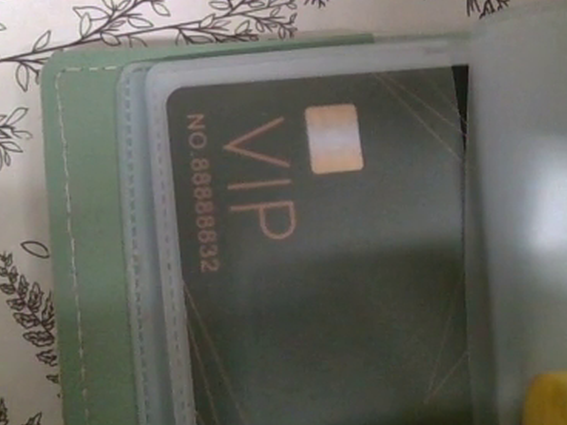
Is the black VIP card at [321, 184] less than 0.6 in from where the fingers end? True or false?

False

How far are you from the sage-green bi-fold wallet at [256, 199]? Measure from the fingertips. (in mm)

31 mm

